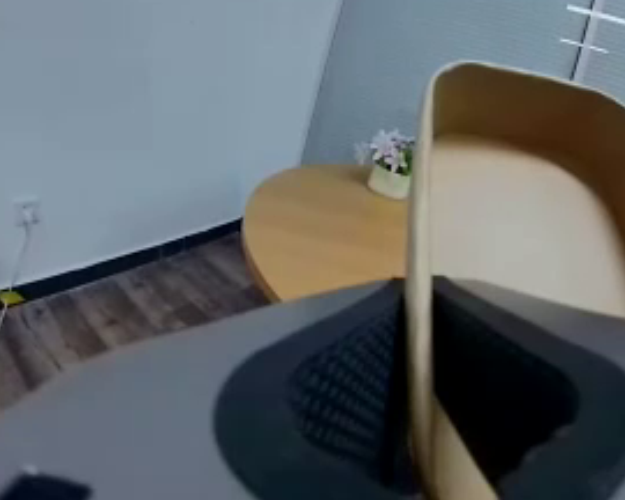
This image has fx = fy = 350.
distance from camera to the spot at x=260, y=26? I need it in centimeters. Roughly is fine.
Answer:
121 cm.
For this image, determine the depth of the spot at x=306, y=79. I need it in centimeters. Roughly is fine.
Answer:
153 cm.
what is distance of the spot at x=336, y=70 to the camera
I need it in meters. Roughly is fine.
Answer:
1.38 m.
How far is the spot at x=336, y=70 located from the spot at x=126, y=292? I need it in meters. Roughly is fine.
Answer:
1.27 m.
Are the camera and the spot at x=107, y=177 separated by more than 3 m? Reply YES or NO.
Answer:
NO.
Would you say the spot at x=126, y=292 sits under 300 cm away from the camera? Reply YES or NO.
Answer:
YES.
